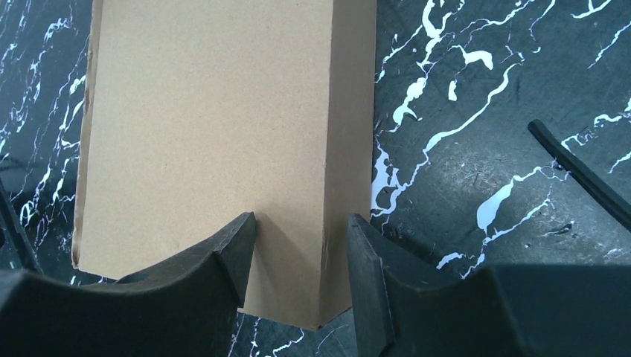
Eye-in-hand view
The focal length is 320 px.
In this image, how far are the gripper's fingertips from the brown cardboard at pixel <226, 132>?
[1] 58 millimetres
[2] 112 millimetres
[1] 58 millimetres
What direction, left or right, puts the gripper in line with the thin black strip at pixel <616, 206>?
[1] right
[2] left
[1] right
